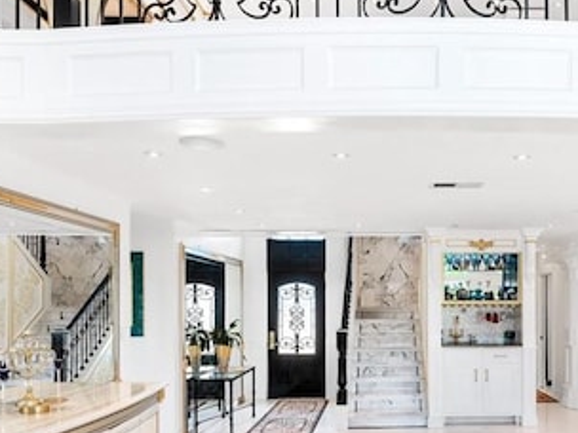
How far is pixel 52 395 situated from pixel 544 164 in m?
3.55

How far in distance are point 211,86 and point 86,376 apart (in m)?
3.40

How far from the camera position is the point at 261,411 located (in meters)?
10.9

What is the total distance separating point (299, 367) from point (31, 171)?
8.56 metres

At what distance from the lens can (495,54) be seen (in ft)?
10.0

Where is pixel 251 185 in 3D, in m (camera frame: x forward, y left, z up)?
(5.63, 0.25, 0.23)

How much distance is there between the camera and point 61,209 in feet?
17.4

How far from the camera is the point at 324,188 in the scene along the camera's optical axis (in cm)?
579

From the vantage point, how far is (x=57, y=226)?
17.7 feet

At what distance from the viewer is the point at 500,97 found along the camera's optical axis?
9.97ft

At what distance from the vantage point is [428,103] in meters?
3.07

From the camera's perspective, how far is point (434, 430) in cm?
900

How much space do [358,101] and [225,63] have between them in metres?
0.59

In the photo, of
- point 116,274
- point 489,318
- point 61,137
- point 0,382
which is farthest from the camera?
point 489,318

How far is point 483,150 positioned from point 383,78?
1.24 metres

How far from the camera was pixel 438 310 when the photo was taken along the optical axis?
9.51 meters

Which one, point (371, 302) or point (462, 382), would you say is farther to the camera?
point (371, 302)

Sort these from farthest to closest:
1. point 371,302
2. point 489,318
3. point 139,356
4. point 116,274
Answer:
point 371,302 → point 489,318 → point 139,356 → point 116,274

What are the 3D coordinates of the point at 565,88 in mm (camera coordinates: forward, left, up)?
(3020, -1143, 532)

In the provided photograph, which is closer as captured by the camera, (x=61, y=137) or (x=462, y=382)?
(x=61, y=137)

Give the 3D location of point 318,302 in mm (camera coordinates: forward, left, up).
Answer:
(13008, -528, -1471)

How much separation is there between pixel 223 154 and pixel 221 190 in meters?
1.61

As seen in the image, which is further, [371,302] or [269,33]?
[371,302]
